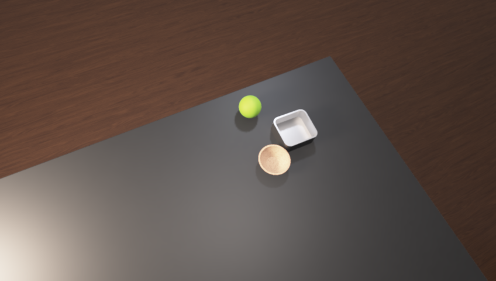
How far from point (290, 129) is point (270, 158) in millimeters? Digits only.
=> 120
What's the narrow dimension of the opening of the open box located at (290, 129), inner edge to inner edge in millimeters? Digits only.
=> 91
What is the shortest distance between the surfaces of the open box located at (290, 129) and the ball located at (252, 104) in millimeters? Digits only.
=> 49
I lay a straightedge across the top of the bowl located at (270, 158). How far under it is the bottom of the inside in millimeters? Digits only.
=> 25
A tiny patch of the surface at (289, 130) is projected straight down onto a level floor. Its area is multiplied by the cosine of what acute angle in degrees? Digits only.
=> 0
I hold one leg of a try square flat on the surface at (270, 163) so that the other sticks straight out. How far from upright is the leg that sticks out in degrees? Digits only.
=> 1
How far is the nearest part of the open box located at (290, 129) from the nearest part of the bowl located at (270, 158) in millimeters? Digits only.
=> 6
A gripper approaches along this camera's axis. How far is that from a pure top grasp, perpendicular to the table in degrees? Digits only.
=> 27
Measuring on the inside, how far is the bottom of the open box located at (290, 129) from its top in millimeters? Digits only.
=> 39
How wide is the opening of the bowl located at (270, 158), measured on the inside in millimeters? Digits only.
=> 84
